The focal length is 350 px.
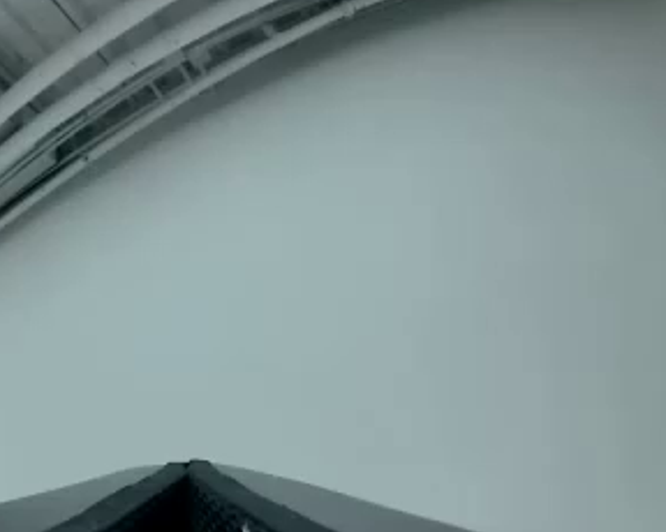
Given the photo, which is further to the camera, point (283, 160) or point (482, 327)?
point (283, 160)

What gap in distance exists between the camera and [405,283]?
0.938 meters

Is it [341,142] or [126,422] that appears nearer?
[126,422]

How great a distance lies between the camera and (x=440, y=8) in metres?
1.477

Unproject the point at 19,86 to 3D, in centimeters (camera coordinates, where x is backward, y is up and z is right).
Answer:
(-85.5, 71.6, -105.6)

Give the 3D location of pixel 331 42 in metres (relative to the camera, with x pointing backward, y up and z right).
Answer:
(-1.451, 0.955, 0.056)

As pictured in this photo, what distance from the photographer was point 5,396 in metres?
0.854

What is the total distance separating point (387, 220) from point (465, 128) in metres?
0.433

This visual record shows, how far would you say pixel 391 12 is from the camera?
4.928 feet

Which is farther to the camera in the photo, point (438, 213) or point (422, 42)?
point (422, 42)

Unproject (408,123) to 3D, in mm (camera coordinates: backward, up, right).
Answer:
(-1181, 456, 261)

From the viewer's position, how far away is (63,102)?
0.995 m

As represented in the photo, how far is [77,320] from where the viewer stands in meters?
0.983

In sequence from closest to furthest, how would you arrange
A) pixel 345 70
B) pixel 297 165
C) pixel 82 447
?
pixel 82 447 → pixel 297 165 → pixel 345 70

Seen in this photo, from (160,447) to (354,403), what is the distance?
20.55 inches

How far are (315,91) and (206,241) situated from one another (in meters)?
0.725

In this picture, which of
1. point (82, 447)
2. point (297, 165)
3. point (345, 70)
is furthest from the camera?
point (345, 70)

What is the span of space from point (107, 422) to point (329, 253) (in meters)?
0.821

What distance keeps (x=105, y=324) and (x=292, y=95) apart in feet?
3.631

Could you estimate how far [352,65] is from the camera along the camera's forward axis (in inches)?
53.42

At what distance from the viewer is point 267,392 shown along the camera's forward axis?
839mm

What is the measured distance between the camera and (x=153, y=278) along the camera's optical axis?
102.6 centimetres

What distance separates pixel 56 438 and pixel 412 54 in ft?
6.230
